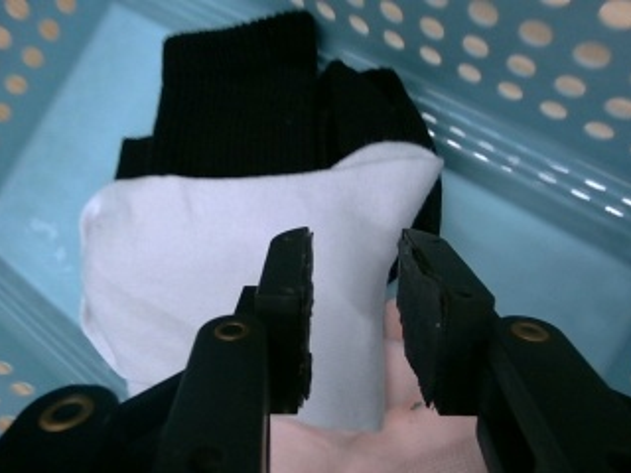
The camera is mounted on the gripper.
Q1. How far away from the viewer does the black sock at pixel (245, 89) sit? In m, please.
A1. 0.171 meters.

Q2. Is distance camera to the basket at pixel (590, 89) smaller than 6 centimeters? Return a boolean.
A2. False

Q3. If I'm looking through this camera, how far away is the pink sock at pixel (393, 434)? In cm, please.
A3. 14.0 centimeters.

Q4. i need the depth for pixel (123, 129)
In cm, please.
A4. 20.5 centimeters.

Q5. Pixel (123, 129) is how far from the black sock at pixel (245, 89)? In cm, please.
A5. 7.3 centimeters.

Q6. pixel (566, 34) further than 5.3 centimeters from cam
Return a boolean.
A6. True

